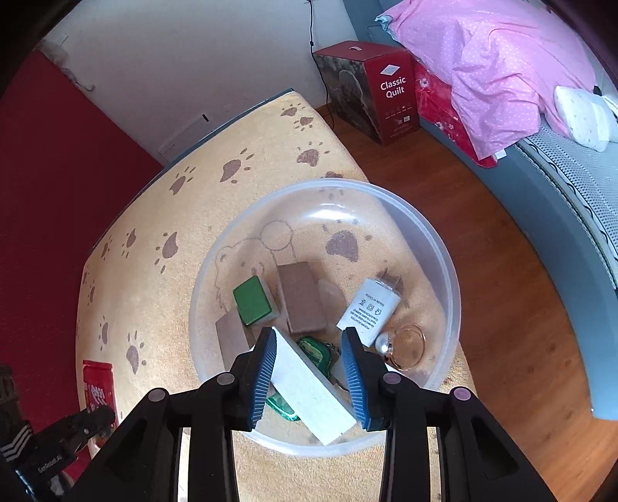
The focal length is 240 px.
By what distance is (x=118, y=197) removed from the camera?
0.817m

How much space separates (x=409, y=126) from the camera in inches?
41.38

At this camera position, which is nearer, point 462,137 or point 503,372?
point 503,372

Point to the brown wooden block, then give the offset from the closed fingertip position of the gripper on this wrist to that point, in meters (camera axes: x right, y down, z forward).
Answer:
(301, 297), offset (-0.008, -0.017, 0.054)

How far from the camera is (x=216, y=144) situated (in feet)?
1.197

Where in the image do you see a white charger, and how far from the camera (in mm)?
(367, 311), 162 mm

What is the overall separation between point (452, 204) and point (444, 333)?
0.976 metres

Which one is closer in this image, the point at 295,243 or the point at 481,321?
the point at 295,243

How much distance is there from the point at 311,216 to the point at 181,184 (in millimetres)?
279

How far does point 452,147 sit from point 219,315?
4.052 feet

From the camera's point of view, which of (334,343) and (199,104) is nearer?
(334,343)

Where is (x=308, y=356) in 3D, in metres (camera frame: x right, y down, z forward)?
(-0.002, 0.061, 0.166)

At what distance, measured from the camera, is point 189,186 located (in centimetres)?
34.3

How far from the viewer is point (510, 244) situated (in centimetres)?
72.2

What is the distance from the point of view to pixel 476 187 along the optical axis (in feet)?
2.802

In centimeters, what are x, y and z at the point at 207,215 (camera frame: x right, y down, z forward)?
(-14.0, -7.7, 29.5)

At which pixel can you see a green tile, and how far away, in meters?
(253, 301), 0.200 meters

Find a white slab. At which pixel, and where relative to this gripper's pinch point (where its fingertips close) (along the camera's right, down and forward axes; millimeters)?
(309, 390), offset (-1, 41, 14)

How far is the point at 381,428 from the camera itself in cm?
6.5

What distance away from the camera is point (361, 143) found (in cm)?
118.7

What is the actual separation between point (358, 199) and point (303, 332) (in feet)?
0.419
